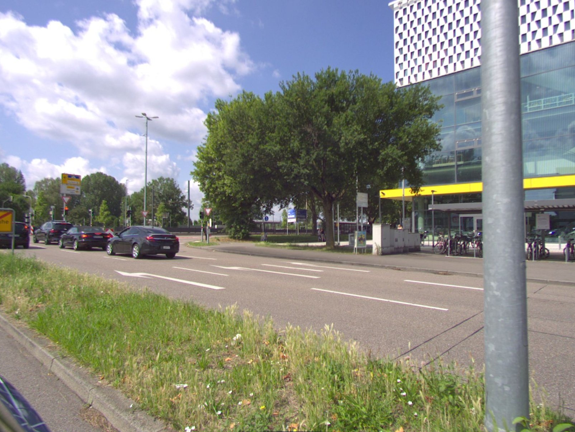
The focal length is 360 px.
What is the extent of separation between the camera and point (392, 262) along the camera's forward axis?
15.9 metres

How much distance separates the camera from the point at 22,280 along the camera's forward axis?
8.14 m

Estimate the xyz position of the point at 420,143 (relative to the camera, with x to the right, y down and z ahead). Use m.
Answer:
(6.99, -3.68, 18.74)

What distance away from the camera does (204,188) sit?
40.4 metres

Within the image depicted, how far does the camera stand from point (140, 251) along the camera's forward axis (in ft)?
50.6

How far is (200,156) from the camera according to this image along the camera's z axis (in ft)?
134

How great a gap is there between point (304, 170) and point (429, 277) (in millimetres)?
9623

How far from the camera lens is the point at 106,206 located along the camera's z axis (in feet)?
262

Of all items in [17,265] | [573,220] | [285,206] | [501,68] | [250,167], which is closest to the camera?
[501,68]

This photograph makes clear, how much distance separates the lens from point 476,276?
1227 cm

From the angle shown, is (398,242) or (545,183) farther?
(545,183)

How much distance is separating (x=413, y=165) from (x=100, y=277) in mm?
16125

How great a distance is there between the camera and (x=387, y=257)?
59.9ft

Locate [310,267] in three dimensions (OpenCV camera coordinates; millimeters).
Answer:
(946, 2029, 14619)

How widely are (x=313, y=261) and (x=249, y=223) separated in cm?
2607

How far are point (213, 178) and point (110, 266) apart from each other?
93.4 ft

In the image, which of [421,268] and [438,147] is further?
[438,147]

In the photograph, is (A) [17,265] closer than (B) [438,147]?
Yes

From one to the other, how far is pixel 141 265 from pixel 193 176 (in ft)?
96.2

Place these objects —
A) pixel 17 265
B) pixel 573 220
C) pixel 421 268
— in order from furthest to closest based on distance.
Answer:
pixel 573 220 → pixel 421 268 → pixel 17 265

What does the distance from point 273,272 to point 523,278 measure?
8.04m

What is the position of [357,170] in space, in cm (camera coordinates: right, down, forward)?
(391, -248, 1991)

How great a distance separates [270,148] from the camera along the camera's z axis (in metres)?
19.5
